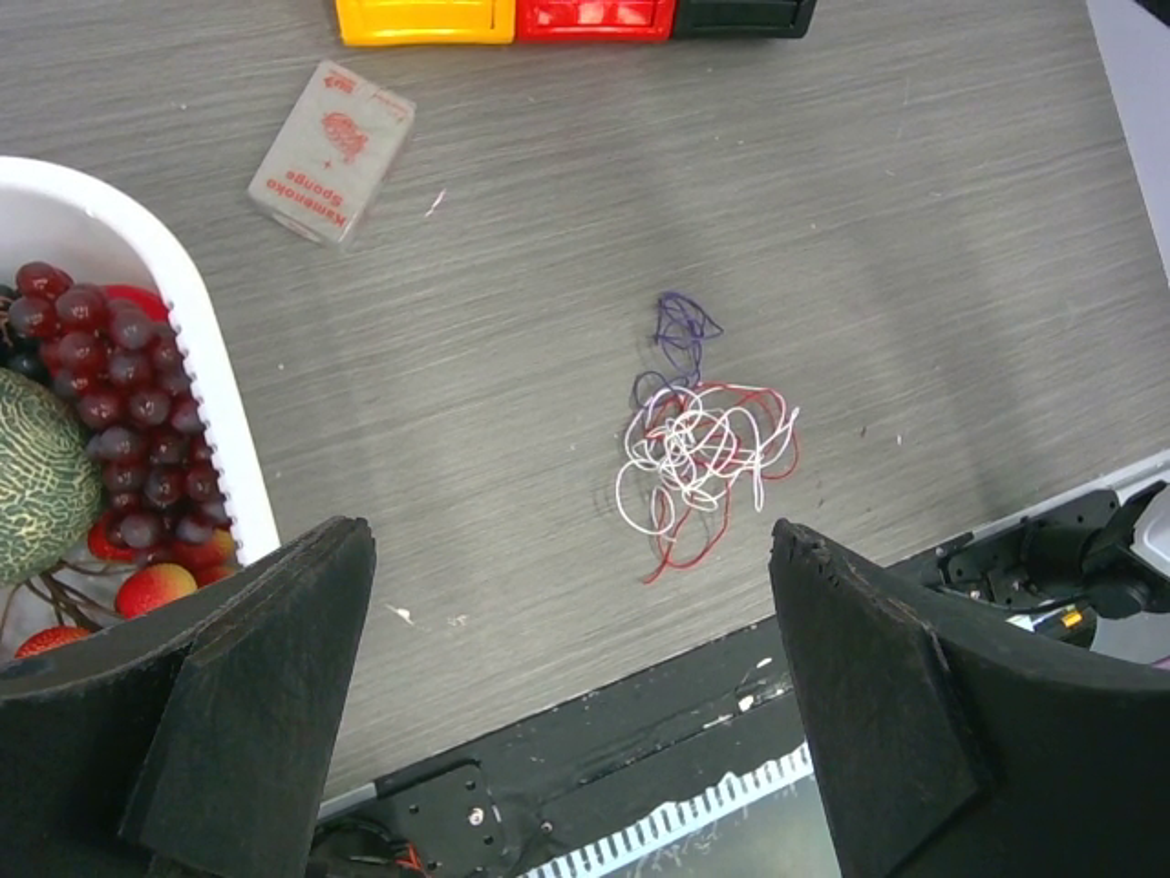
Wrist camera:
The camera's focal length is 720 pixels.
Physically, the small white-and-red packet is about 0.115 m in length.
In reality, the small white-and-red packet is 0.070 m wide.
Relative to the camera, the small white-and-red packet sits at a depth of 0.474 m.
